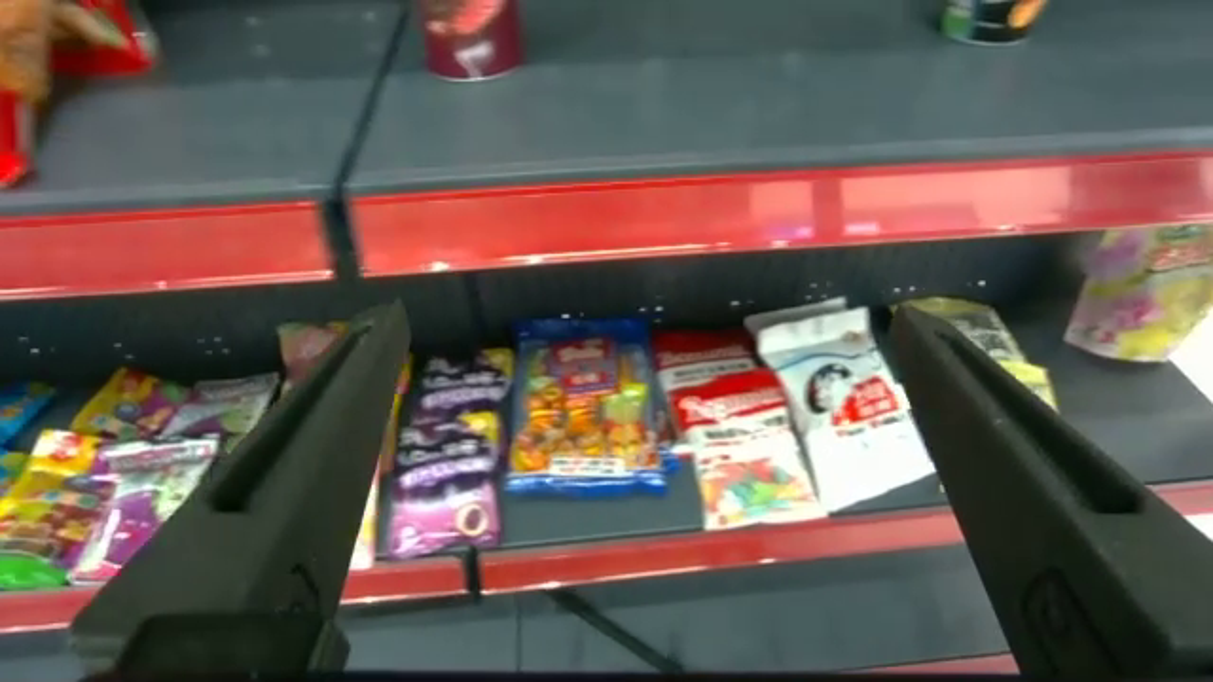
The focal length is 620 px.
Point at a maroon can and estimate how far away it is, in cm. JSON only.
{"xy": [486, 35], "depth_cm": 38.3}
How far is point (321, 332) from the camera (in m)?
0.755
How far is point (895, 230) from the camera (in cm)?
33.4
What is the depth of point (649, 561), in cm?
62.7
